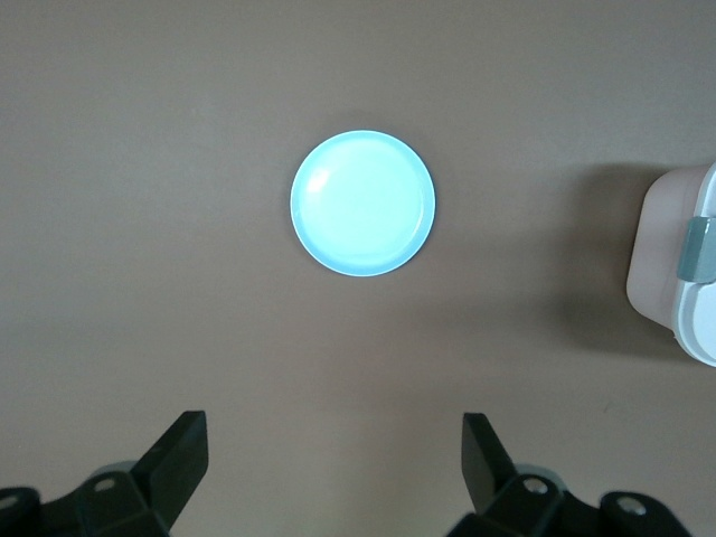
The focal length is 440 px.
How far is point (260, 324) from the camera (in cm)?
60.2
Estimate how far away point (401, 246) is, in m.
0.575
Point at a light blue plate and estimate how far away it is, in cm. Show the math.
Position in the image: (361, 192)
Edge pixels: (363, 131), (363, 275)
Size in the image = 275 - 131 = 144 px
Real size ≈ 18.4 cm
Depth = focal length × real size / size in the image = 440 × 18.4 / 144 = 56.2 cm
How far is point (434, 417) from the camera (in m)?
0.620
